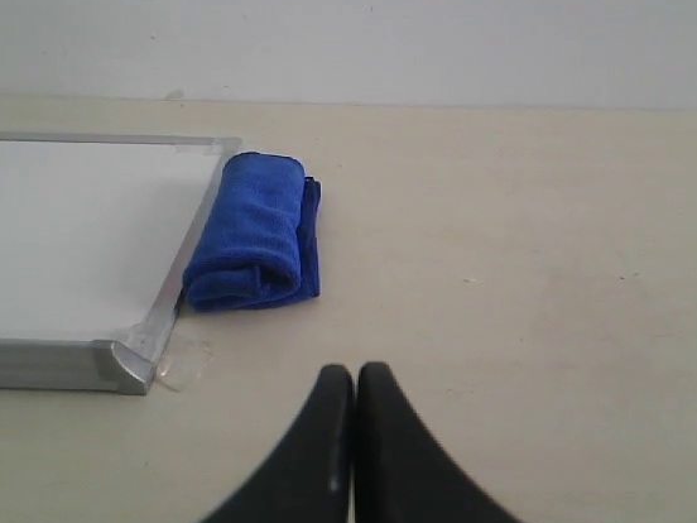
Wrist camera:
### What's the distance from my viewpoint to the blue cloth near <251, 230>?
a. 26.2 centimetres
b. 62.9 centimetres
c. 40.6 centimetres
d. 97.4 centimetres
c

### What's the distance from my viewpoint to the spot at <304, 57>?
a. 29.2 centimetres
b. 62.7 centimetres
c. 134.7 centimetres
d. 289.3 centimetres
b

### What's the distance from my viewpoint to the spot at <171, 245>?
a. 24.1 centimetres
b. 12.8 centimetres
c. 45.2 centimetres
c

